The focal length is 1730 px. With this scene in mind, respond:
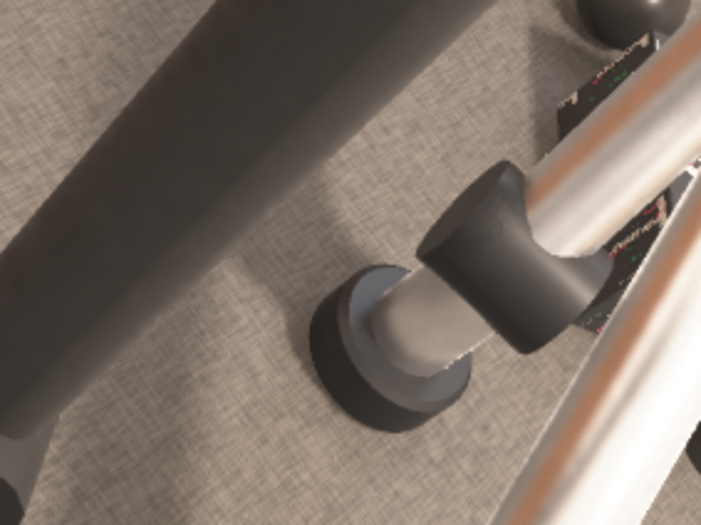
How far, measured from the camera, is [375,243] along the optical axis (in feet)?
3.091

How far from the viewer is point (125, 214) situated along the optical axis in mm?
486

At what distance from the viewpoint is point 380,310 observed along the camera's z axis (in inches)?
33.88

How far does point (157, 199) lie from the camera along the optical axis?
47.5 centimetres

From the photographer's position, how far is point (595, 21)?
111.2cm

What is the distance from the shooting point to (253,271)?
883 millimetres

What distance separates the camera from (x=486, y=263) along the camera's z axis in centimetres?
78.7
